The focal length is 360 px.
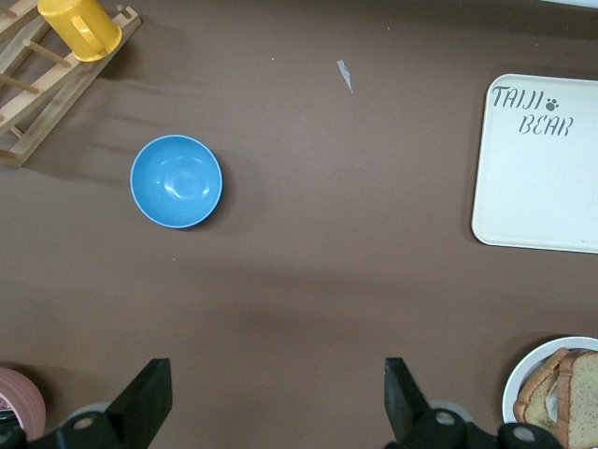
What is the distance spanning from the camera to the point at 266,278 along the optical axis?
1.909ft

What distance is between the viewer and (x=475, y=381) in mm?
591

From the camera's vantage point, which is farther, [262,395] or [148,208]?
[262,395]

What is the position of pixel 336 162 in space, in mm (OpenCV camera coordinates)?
(55, -104, 569)

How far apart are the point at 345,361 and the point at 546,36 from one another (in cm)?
59.8

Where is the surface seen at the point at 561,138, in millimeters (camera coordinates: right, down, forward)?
(407, -141, 563)

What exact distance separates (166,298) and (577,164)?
689mm

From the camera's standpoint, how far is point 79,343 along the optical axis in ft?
1.94

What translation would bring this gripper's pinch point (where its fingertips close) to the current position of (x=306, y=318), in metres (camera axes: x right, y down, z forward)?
(0.018, 0.083, 0.422)

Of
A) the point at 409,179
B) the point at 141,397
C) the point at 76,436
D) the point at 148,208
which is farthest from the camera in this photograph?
the point at 409,179

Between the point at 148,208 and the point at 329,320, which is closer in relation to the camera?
the point at 148,208

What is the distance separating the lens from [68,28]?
0.46 meters

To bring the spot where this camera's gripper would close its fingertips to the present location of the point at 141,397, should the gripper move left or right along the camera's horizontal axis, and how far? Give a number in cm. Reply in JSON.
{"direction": "left", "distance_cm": 4.4}

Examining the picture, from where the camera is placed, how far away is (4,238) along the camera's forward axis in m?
0.58

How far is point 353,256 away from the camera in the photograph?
22.79 inches

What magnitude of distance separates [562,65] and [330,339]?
1.843 ft

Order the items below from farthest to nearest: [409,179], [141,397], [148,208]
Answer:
1. [409,179]
2. [148,208]
3. [141,397]

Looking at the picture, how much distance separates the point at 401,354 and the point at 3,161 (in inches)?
27.00

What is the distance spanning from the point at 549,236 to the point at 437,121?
0.26 meters

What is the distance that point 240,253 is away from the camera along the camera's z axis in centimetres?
58.0

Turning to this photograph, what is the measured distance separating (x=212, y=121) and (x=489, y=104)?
0.43 metres

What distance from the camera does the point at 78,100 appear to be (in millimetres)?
564

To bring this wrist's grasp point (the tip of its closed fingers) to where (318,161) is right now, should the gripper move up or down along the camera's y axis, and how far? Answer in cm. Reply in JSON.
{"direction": "up", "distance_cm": 16.8}

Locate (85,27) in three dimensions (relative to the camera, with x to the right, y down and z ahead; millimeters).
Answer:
(-274, -254, 454)

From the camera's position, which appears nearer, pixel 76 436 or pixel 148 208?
pixel 76 436

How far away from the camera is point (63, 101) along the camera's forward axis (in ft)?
1.79

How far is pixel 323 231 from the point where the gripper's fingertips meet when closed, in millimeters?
419
